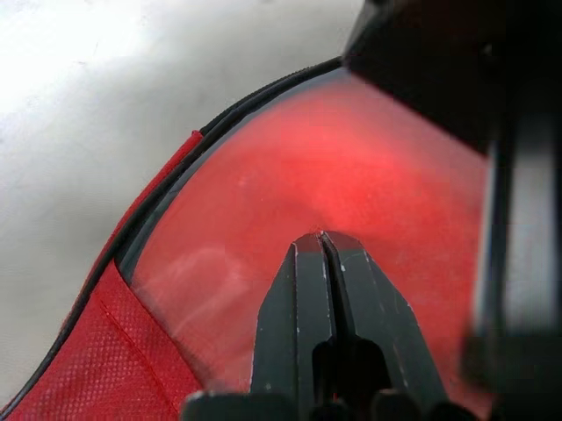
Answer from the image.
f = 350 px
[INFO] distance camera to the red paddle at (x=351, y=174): 119 millimeters
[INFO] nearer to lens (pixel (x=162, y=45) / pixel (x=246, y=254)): pixel (x=246, y=254)
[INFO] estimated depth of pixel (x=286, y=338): 62 millimeters
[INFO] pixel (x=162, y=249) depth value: 117 millimeters
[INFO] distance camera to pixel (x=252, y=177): 124 millimeters
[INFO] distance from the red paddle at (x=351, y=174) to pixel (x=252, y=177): 35 millimeters
